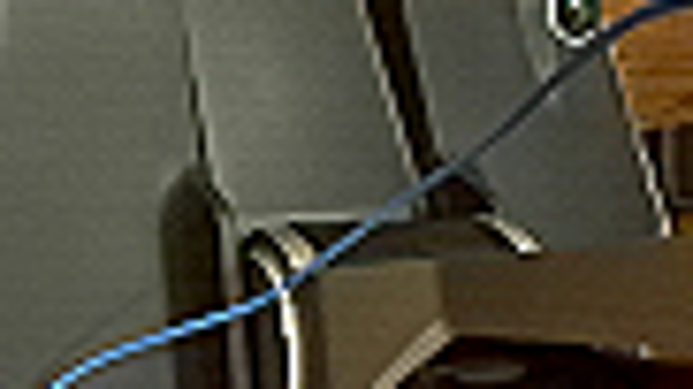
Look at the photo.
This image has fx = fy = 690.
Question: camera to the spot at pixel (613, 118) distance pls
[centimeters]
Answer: Looks like 65.4 centimeters.

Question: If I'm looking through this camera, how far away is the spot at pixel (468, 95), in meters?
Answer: Somewhere near 0.577 meters.

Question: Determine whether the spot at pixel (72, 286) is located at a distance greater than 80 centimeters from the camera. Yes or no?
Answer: no

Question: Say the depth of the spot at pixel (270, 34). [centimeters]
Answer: 54.2 centimeters, roughly.

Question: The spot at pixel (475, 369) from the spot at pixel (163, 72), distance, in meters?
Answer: Looks like 0.267 meters.

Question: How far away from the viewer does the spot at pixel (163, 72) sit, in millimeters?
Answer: Depth: 445 millimeters.

